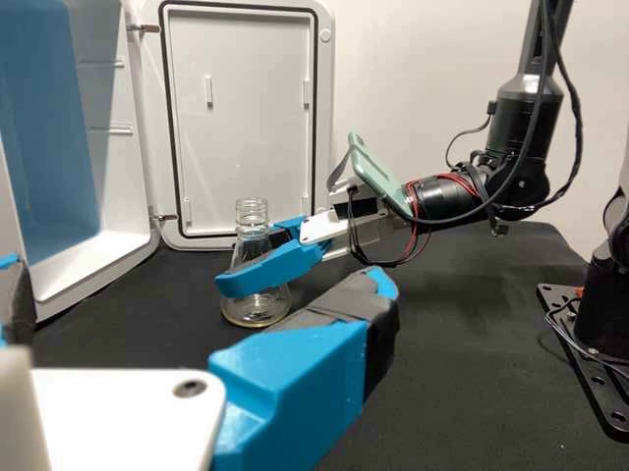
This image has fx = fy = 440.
Give me the depth of the point at (47, 331). Roughly 45.9 cm.
Give me the depth of the point at (146, 130). Roughly 60.2 cm.
Give me the depth of the point at (454, 332). Roughly 46.9 cm.
Give me the depth of the point at (49, 318). Roughly 48.1 cm.
Give me the depth of the point at (453, 340). Roughly 45.4 cm.
Give me the depth of the point at (281, 59). Roughly 61.1 cm.
